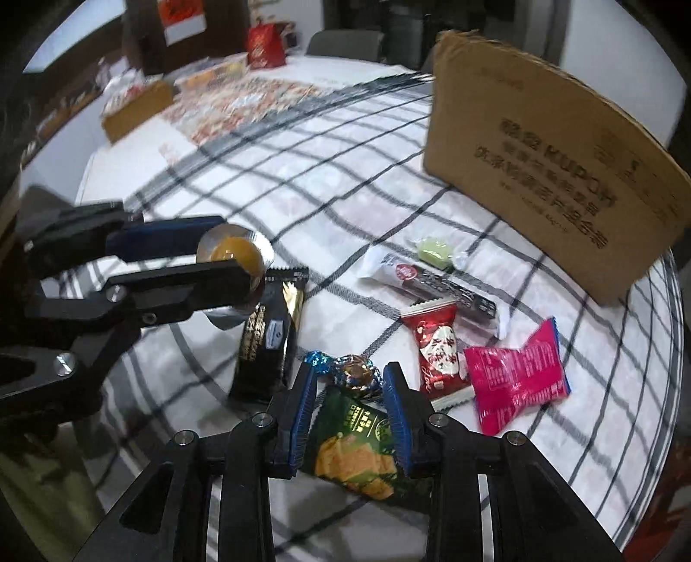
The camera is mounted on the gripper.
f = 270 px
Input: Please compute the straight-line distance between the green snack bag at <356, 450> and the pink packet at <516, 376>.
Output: roughly 9.6 cm
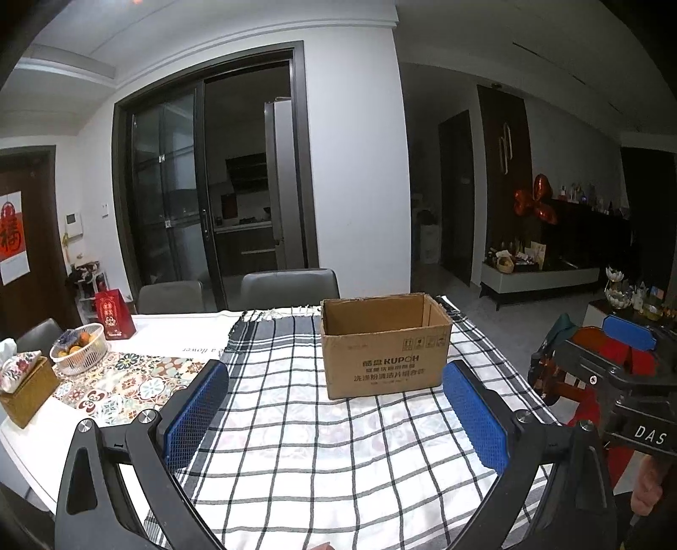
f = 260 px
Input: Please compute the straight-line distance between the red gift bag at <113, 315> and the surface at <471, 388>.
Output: roughly 103.0 cm
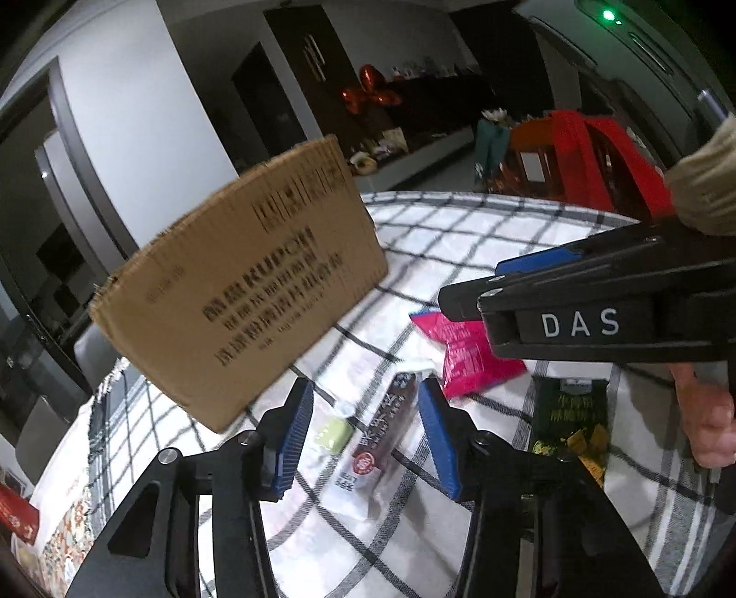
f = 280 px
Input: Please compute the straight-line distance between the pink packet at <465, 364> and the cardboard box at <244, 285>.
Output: roughly 15.6 cm
